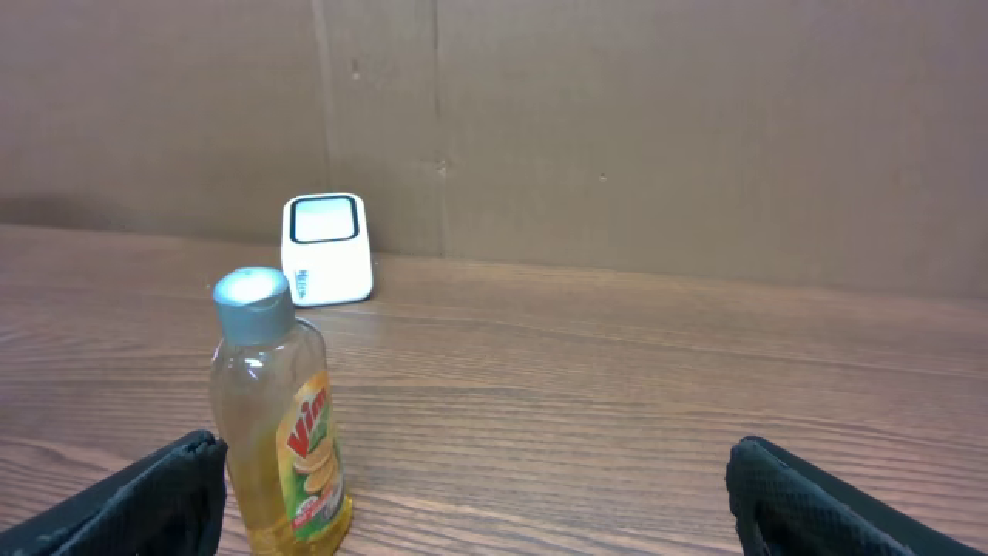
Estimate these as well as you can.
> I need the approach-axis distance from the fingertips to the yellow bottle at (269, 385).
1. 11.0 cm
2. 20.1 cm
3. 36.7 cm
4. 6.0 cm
1
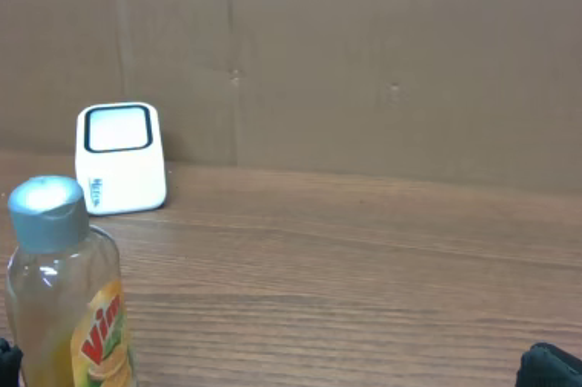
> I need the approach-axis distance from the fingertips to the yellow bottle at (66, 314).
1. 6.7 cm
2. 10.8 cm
2
